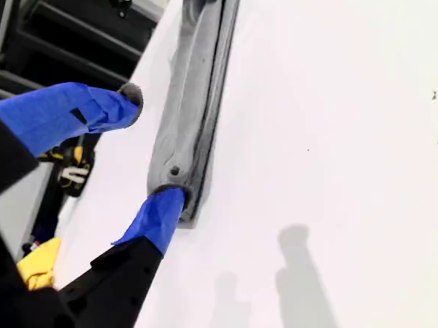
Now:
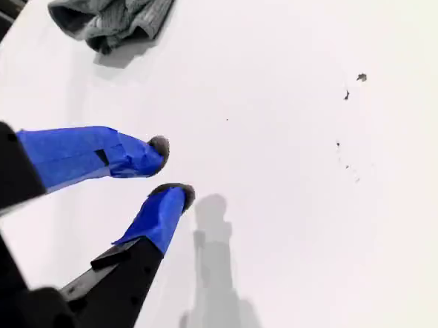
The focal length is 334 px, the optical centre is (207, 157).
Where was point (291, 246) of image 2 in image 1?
[420, 269]
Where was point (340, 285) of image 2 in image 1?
out of view
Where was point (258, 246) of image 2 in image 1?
[380, 276]
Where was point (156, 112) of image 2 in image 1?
[245, 163]
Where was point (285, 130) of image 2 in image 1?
[385, 151]
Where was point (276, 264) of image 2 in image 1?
[407, 292]
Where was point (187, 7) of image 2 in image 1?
[259, 68]
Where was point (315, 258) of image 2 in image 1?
out of view
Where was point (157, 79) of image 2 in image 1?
[241, 134]
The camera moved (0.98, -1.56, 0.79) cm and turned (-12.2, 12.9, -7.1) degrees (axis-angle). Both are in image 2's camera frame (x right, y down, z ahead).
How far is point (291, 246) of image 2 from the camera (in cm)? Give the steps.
In image 1: (420, 269)
Lens distortion: small
With the camera's turn undone = (420, 269) rotated by (12.2, -12.9, 7.1) degrees = (310, 204)
Parallax in y = 204 - 246 = -42 px
Pixels from centre = 204 - 157 = 47 px
Depth = (focal length * move down - pixels from centre * move ahead) / parallax = (334 * (-1.56) - 47 * 0.79) / (-42) = (-521.04 - 37.13) / (-42) = -558.17 / (-42) = 13.3 cm
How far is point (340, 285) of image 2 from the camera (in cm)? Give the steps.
In image 1: out of view, so can't triangulate
Depth by eye ≈ 11.7 cm
